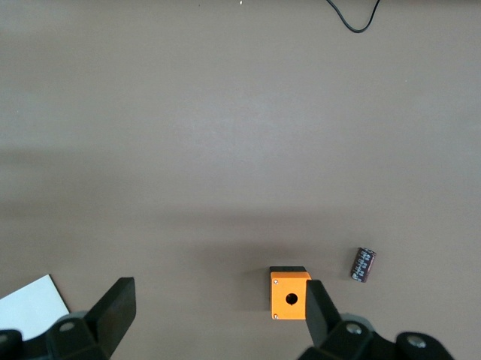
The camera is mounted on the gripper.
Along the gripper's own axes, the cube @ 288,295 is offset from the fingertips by 10.0 centimetres to the right, 19.4 centimetres down and 35.0 centimetres forward.
